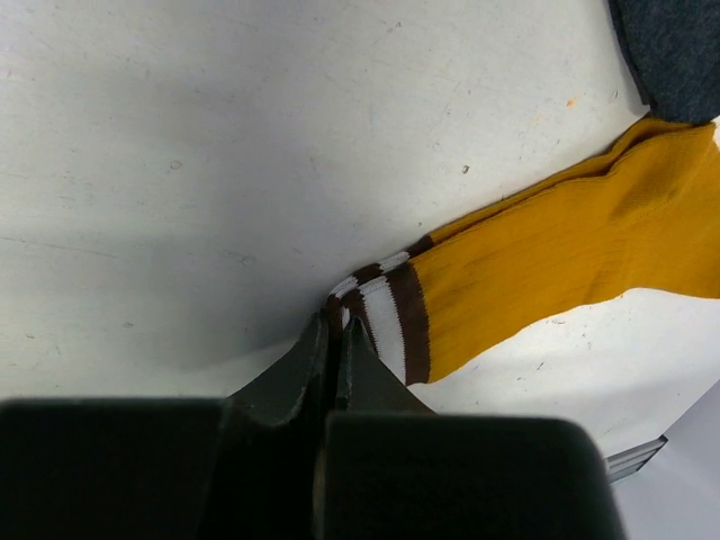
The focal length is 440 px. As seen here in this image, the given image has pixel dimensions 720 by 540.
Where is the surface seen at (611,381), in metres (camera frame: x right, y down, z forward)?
(0.206, 0.089, 0.356)

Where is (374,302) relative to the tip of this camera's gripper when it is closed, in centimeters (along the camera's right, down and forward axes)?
(1.1, -0.8, 0.2)

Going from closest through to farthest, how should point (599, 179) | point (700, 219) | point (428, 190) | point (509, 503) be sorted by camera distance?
1. point (509, 503)
2. point (428, 190)
3. point (599, 179)
4. point (700, 219)

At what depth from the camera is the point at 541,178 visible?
164 millimetres

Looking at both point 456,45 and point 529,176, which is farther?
point 529,176

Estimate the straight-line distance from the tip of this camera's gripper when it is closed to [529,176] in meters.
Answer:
0.087

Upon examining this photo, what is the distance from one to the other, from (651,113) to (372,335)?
0.136 m

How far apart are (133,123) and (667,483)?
2.688 feet

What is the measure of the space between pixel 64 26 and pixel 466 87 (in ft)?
0.315

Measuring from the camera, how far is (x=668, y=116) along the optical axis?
0.163m

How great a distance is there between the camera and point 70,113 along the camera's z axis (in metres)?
0.086

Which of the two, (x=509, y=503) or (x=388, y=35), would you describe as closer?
(x=509, y=503)

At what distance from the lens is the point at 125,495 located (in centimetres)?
3.0

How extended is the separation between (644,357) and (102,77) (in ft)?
1.332

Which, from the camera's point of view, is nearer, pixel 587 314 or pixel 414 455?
pixel 414 455

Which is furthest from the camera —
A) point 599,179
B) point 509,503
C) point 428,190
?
point 599,179

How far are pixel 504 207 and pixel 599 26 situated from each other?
62 millimetres

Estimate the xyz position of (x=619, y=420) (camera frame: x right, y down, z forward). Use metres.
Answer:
(0.270, 0.153, 0.451)

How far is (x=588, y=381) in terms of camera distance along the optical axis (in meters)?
0.331

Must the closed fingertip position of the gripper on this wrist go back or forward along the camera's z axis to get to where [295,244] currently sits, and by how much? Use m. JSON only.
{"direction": "back", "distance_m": 0.019}

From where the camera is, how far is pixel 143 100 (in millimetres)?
91

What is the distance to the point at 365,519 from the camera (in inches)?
1.14

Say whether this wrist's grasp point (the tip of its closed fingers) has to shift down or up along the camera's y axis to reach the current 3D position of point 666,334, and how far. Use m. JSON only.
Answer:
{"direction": "down", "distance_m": 0.031}

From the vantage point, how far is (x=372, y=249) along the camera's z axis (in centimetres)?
14.6

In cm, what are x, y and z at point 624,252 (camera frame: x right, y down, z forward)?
(13.3, -1.0, 21.8)

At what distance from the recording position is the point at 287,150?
4.40 inches
